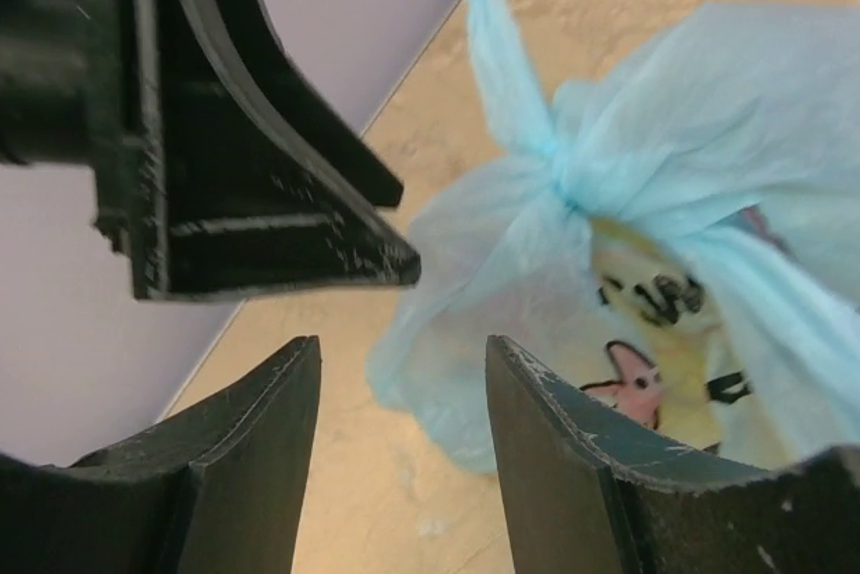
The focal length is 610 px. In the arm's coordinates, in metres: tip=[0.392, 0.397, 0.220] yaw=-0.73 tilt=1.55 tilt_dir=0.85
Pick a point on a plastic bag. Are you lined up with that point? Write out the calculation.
Plastic bag: pixel (789, 112)
Going straight down, the gripper lands at: (680, 544)
Error right in the image: about 0.108 m
Error up in the image: about 0.089 m
Image right, in the arm's axes = (cos(yaw), sin(yaw)) = (cos(-0.73), sin(-0.73)) = (0.745, -0.667)
Image up, in the arm's axes = (-sin(yaw), cos(yaw)) = (0.667, 0.745)
Move = error right * image right + error up * image up = 0.108 * (0.745, -0.667) + 0.089 * (0.667, 0.745) = (0.140, -0.006) m
Goal = tip + move = (0.392, 0.397) + (0.140, -0.006) = (0.532, 0.391) m
Distance to move = sqrt(0.140^2 + (-0.006)^2) = 0.140 m
Lined up (within 0.02 m)? 0.140 >= 0.02, so no
